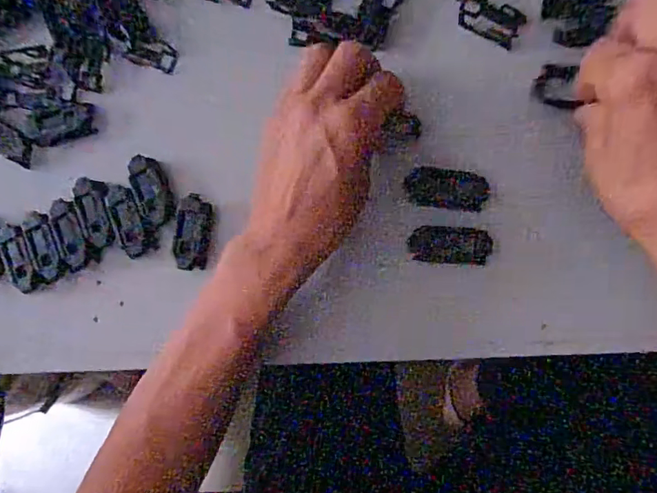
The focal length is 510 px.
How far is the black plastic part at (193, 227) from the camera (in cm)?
34.7
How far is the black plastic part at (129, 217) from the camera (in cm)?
35.4
